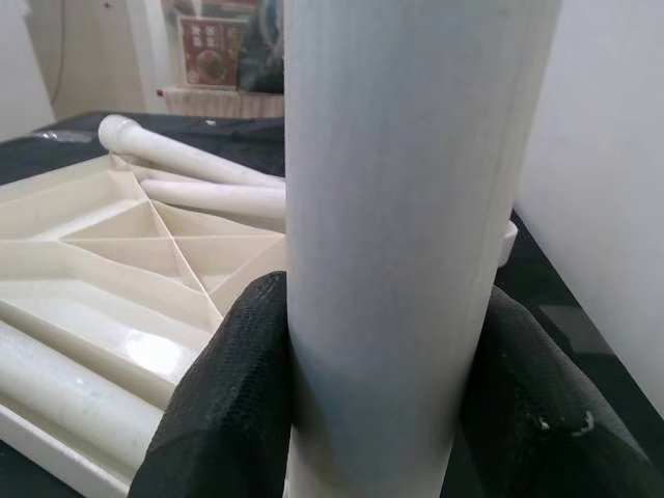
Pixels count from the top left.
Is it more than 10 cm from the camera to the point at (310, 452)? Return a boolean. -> false
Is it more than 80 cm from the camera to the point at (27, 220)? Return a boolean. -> false
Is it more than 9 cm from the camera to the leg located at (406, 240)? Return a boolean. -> false
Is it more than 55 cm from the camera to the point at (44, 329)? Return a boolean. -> false
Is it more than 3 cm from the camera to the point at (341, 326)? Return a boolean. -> true
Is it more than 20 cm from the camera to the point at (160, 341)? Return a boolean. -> true
